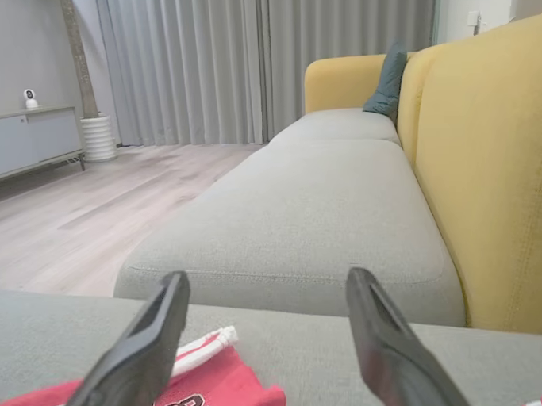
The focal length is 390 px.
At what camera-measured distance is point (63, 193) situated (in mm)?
2489

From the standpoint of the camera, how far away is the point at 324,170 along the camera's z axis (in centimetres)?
102.5

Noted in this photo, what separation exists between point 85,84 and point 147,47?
29.51 inches

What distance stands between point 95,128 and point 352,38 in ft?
7.594

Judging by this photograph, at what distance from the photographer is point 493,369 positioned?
0.309 meters

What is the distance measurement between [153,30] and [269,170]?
131.35 inches

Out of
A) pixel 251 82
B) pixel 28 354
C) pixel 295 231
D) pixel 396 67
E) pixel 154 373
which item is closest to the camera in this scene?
pixel 154 373

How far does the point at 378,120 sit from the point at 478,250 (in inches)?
64.53

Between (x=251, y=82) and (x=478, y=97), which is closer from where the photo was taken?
(x=478, y=97)

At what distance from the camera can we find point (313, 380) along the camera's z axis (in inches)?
11.82

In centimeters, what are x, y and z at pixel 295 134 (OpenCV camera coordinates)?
(10.8, -29.8, 177.5)

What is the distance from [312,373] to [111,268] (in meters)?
1.249

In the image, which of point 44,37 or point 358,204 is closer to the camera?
point 358,204

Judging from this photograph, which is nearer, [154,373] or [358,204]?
[154,373]

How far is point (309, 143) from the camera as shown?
143.2 cm

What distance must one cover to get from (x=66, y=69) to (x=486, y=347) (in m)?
3.829

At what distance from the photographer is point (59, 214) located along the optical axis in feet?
6.832

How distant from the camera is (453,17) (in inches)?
101.94

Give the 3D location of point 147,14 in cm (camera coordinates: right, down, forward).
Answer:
(-114.0, -173.3, 380.1)

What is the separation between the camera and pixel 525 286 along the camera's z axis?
454 millimetres

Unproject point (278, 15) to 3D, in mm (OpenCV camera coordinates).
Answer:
(59, -1608, 3582)

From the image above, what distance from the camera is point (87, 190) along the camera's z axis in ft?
8.302

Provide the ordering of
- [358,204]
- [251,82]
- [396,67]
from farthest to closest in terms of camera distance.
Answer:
[251,82], [396,67], [358,204]
